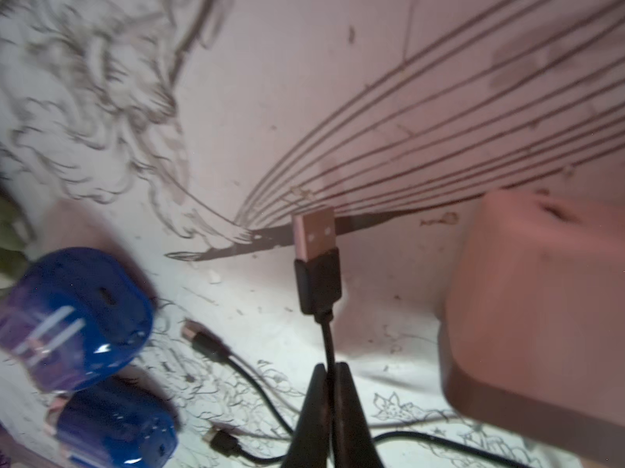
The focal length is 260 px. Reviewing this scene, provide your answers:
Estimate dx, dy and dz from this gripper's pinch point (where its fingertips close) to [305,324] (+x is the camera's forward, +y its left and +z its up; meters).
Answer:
(0.008, 0.010, 0.016)

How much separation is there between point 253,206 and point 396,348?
0.068 meters

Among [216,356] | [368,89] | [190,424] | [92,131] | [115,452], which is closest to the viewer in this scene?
[368,89]

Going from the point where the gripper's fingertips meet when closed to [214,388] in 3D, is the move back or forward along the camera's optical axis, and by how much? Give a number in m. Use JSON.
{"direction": "forward", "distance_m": 0.053}

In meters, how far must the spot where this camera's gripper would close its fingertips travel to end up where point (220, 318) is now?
0.056

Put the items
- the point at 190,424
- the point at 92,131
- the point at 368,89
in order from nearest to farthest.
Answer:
the point at 368,89 < the point at 92,131 < the point at 190,424

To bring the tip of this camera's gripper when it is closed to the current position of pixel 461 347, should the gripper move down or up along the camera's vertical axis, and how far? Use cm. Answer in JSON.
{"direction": "up", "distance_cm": 2.6}

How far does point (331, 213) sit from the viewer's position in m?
0.075

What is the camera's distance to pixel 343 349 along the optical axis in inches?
4.00

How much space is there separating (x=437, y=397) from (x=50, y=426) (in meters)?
0.210

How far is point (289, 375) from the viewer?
121mm

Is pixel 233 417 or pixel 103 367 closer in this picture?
pixel 103 367

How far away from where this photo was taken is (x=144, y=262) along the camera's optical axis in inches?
4.90

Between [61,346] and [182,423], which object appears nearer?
[61,346]

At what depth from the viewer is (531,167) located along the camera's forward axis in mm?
57

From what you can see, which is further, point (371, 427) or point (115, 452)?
point (115, 452)

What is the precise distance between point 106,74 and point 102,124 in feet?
0.058

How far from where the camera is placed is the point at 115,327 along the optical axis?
0.114m

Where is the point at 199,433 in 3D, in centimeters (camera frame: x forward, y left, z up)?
(17.8, 7.3, -12.1)

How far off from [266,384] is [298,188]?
0.095 m

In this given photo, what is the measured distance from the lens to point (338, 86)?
6.6 cm

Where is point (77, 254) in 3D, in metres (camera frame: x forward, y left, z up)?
(0.116, 0.096, -0.008)

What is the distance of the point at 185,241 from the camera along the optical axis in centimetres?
10.9

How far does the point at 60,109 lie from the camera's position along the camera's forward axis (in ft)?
0.343

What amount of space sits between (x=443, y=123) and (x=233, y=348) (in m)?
0.121

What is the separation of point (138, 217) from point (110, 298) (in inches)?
1.30

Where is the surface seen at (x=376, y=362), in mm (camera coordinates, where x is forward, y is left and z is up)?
(99, -25, -45)
